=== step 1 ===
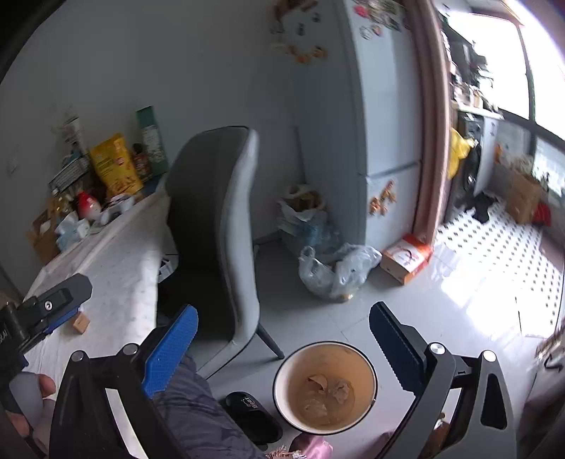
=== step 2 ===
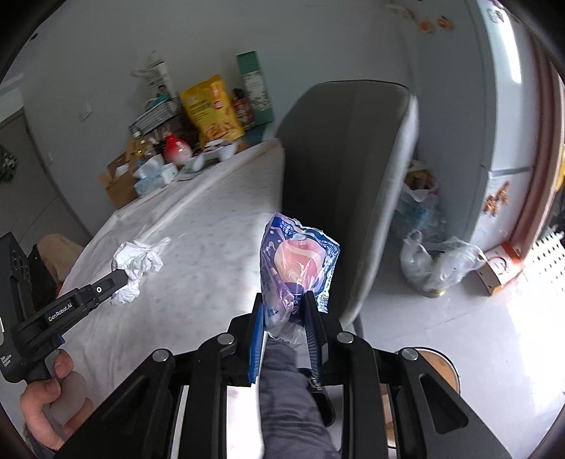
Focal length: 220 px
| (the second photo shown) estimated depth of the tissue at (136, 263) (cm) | 18.2 |
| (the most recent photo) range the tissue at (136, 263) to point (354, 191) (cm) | 36.7 |
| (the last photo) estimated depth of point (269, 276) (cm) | 13.2 |
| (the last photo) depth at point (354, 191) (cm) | 38.6 |
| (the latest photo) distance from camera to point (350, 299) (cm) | 40.2 |
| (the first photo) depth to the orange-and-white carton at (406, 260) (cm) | 102.4 |
